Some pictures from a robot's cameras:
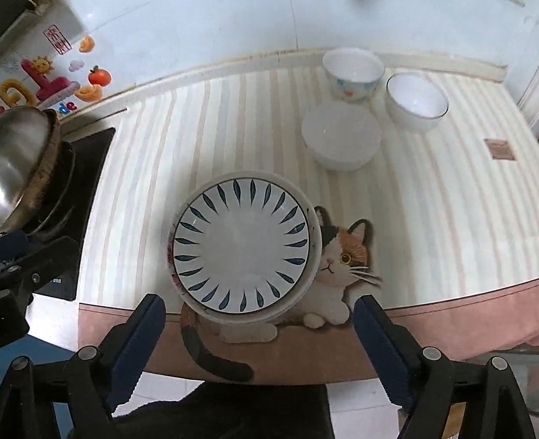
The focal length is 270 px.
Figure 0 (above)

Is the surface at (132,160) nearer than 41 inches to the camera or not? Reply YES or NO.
YES

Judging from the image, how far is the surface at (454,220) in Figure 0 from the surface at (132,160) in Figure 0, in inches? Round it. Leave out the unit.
23

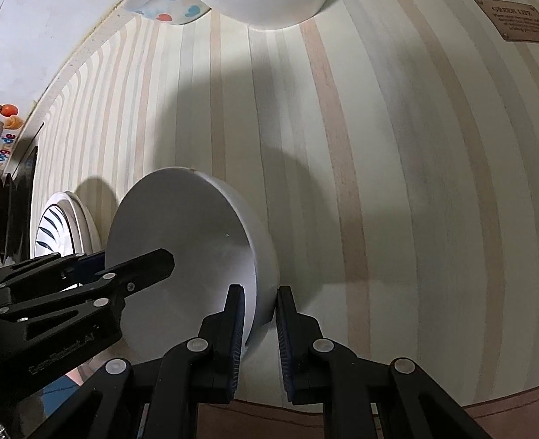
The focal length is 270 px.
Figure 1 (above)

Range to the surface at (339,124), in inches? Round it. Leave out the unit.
6

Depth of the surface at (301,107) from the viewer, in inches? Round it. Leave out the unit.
6

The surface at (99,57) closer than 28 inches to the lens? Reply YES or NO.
YES

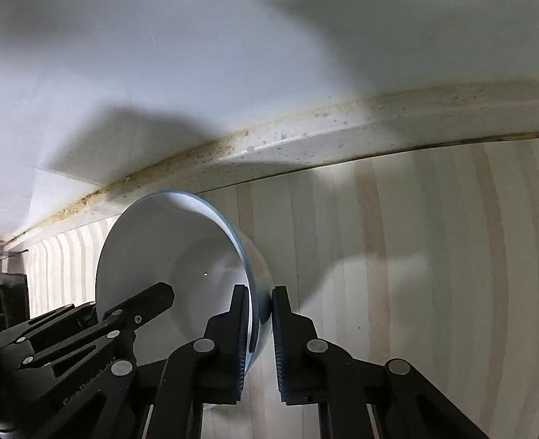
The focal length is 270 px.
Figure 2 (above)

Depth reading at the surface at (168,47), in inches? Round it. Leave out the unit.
3

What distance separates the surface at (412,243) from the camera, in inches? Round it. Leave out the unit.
5

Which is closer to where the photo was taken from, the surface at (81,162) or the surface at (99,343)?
surface at (99,343)

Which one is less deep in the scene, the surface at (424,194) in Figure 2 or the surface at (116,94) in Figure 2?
surface at (116,94) in Figure 2

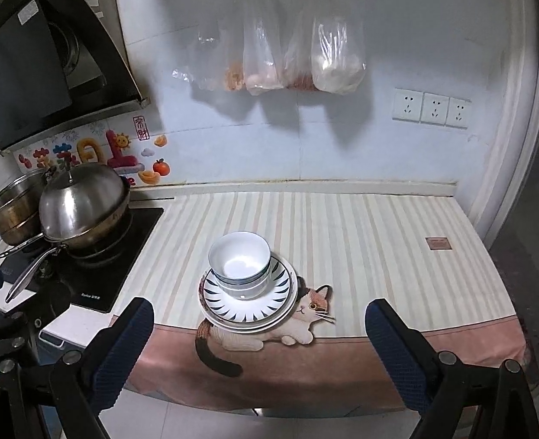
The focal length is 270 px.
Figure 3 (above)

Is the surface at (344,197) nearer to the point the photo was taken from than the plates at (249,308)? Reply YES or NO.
NO

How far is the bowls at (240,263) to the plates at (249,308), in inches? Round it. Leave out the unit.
4

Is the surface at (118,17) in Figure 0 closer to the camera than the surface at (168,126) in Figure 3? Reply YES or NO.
YES

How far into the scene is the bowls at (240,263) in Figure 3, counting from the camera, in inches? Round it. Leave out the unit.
20

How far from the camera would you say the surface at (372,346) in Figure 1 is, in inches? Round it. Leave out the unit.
5

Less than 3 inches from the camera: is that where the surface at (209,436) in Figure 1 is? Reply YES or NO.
NO

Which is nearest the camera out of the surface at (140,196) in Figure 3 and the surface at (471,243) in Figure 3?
surface at (471,243) in Figure 3

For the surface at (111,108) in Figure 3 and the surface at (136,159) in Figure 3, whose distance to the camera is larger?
surface at (136,159) in Figure 3

